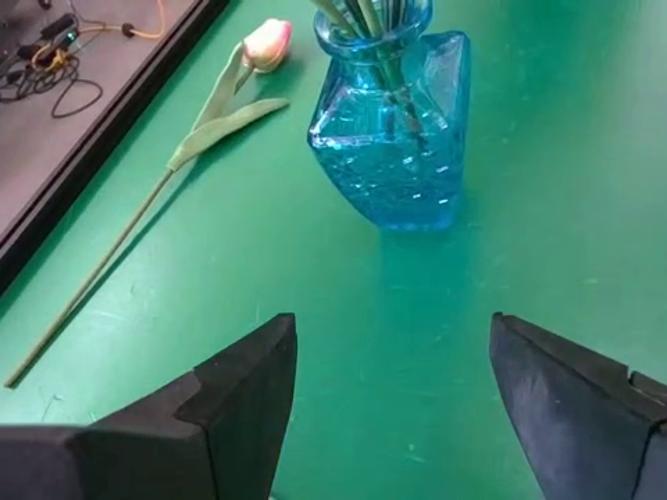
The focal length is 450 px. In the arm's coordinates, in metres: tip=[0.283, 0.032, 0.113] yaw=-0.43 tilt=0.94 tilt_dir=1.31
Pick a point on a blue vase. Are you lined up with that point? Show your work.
Blue vase: pixel (391, 132)
Going straight down, the gripper lands at: (437, 432)
Gap right in the image ≈ -0.002 m
Gap up in the image ≈ 0.100 m
Image right, in the arm's axes = (cos(yaw), sin(yaw)) = (cos(-0.43), sin(-0.43)) = (0.909, -0.417)
Image up, in the arm's axes = (-sin(yaw), cos(yaw)) = (0.417, 0.909)
Move = gap right × image right + gap up × image up = -0.002 × (0.909, -0.417) + 0.100 × (0.417, 0.909) = (0.040, 0.092) m
Target = tip + move = (0.283, 0.032) + (0.040, 0.092) = (0.323, 0.124) m
Length of the move = √(0.040² + 0.092²) = 0.100 m
Lined up (within 0.02 m)? 0.100 ≥ 0.02, so no
